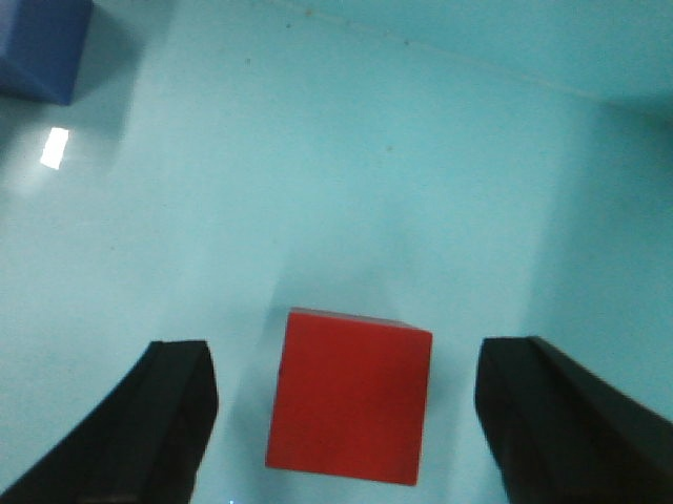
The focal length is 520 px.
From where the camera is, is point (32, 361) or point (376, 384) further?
point (32, 361)

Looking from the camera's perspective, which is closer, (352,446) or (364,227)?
(352,446)

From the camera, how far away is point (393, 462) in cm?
12.8

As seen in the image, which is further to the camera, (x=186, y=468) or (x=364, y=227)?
(x=364, y=227)

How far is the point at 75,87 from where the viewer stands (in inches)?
6.95

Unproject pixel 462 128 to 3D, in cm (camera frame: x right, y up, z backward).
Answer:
(4.5, 3.8, -18.4)

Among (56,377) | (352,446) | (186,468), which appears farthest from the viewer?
(56,377)

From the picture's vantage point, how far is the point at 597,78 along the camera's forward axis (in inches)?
7.03

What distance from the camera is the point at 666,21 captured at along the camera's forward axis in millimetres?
142

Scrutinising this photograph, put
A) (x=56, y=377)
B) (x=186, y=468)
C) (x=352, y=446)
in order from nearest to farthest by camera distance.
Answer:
1. (x=186, y=468)
2. (x=352, y=446)
3. (x=56, y=377)

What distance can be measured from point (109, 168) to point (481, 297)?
133mm

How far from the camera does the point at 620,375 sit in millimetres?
178

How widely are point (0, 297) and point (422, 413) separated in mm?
138

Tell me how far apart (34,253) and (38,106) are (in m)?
0.049

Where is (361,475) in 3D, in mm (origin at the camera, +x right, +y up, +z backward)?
(6, -58, -126)

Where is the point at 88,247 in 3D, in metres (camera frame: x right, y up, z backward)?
(-0.082, -0.004, -0.173)

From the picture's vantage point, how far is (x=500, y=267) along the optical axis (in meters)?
0.180

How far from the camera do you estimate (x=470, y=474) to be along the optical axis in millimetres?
174

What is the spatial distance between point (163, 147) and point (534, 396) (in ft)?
0.455

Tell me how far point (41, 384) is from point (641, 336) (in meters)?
0.200

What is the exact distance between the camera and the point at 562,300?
7.07 inches

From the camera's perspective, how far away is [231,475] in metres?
0.167

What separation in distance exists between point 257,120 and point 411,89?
0.056 metres
